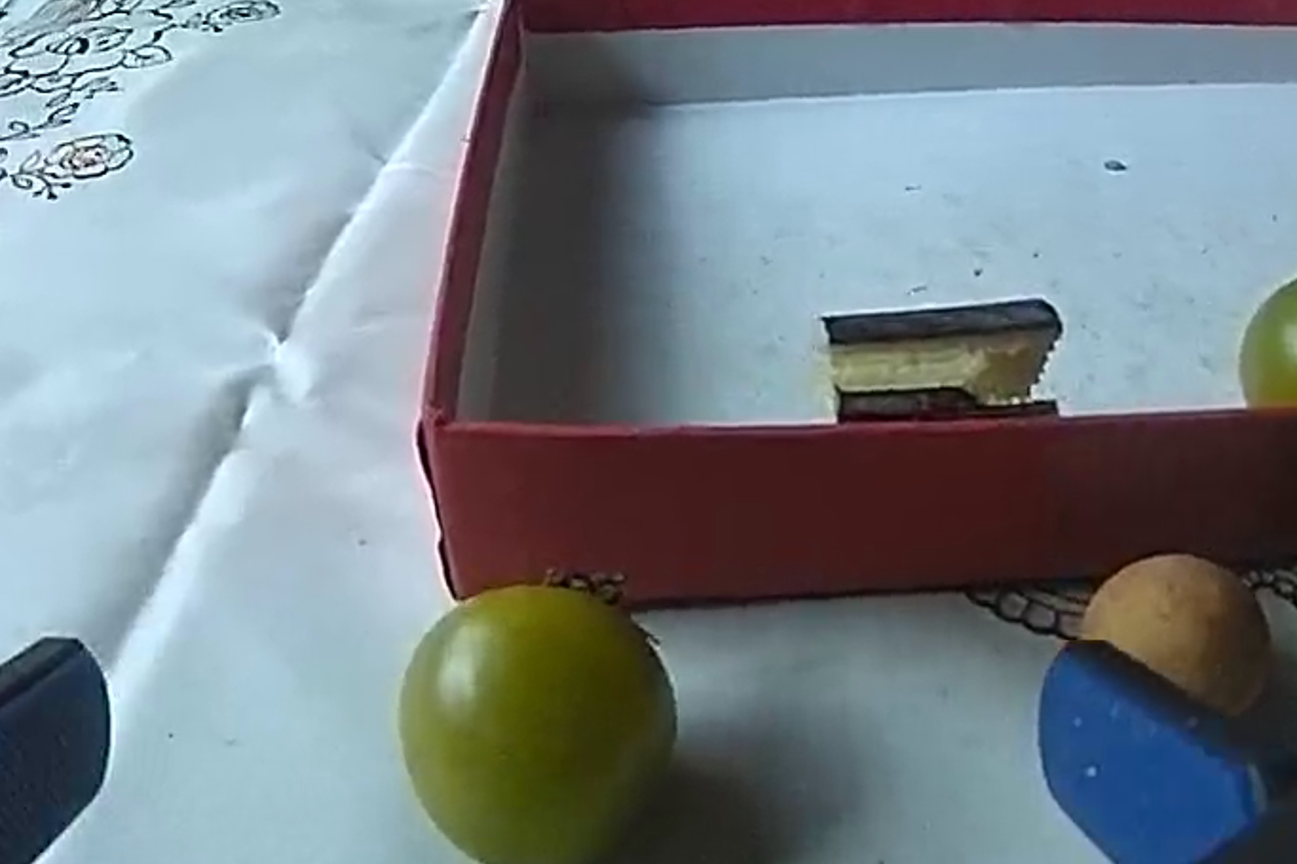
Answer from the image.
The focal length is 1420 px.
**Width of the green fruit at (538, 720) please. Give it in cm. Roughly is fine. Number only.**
3

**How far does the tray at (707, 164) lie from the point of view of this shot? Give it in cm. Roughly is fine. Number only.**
32

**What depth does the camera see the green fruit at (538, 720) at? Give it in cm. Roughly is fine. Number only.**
16

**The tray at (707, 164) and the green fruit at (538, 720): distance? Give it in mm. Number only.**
188

